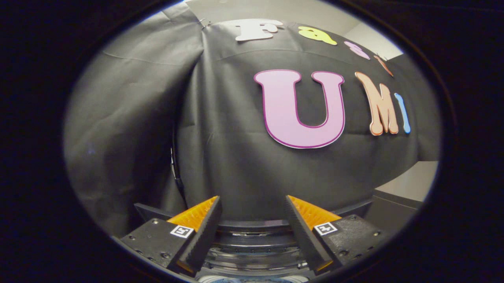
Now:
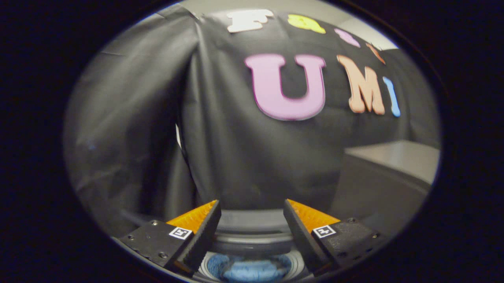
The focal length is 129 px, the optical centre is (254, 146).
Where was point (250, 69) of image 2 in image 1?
[260, 85]
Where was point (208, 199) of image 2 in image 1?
hidden
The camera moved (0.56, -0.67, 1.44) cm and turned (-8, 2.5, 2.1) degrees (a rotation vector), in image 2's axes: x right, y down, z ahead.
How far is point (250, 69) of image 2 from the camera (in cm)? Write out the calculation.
In image 1: (260, 85)
Lens distortion: too large to triangulate
Depth by eye ≈ 31.3 cm
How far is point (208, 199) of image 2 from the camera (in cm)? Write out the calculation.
In image 1: hidden, so can't triangulate
Depth by eye ≈ 36.9 cm
